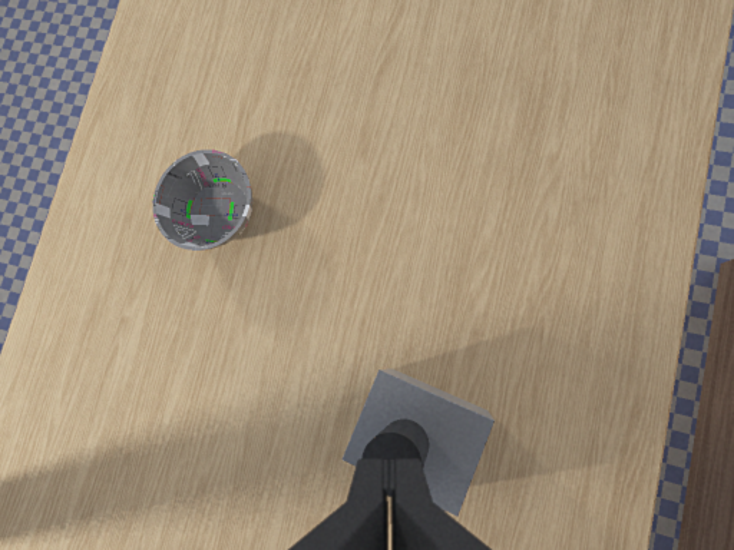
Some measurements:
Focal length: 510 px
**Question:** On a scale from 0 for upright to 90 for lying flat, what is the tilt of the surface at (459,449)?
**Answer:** 90°

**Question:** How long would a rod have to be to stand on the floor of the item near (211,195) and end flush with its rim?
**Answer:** 0.032 m

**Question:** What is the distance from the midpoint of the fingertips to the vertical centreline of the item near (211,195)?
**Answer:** 0.244 m

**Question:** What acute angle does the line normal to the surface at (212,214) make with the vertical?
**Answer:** 0°

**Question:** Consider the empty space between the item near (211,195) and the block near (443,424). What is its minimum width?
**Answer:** 0.156 m

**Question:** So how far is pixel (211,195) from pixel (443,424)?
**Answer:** 0.274 m

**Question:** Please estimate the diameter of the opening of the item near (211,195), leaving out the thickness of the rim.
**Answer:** 0.078 m

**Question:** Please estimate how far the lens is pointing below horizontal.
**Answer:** 76°

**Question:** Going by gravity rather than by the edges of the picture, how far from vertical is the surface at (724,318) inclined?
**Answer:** 0°

